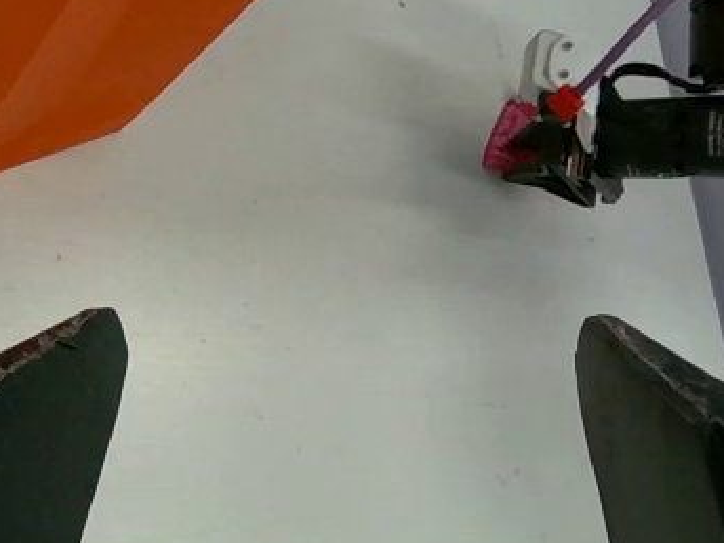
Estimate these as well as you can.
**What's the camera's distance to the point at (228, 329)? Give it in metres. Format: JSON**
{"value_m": 0.50}

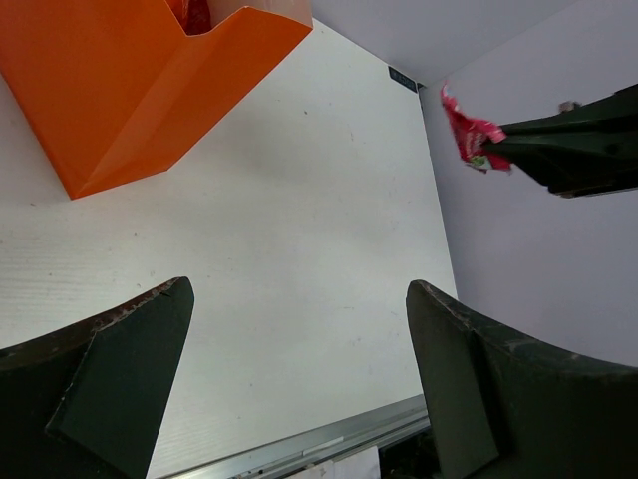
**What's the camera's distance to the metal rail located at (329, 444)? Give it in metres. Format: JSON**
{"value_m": 0.53}

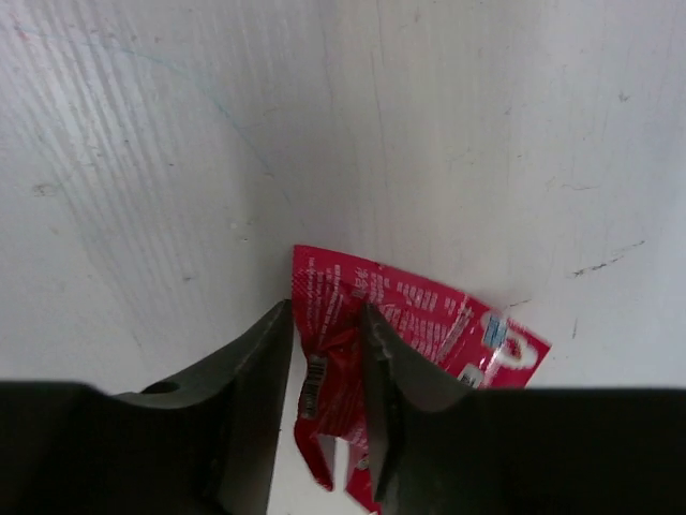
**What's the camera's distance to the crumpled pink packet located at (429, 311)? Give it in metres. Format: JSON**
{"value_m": 0.15}

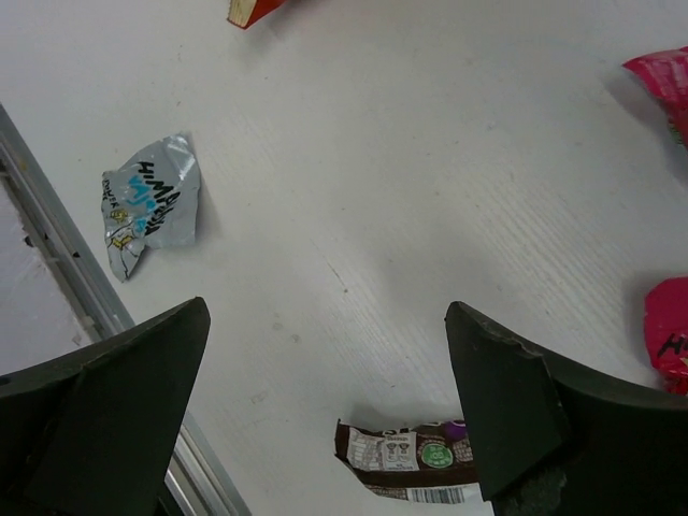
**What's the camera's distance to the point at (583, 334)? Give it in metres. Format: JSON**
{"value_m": 0.23}

